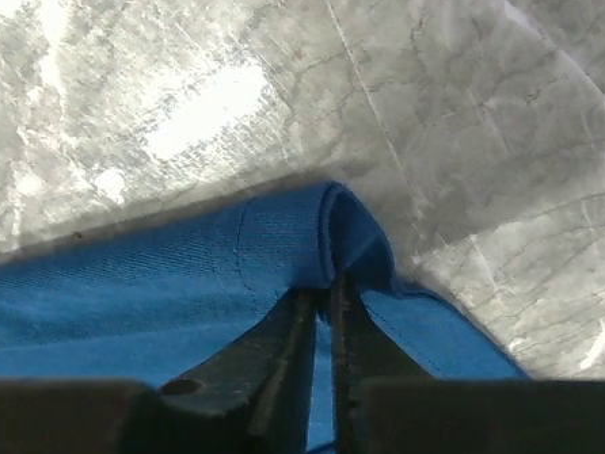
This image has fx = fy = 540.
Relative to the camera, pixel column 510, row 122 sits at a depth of 0.108 meters.
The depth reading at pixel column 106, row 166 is 0.129 meters.
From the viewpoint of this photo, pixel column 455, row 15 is 0.094 meters away.
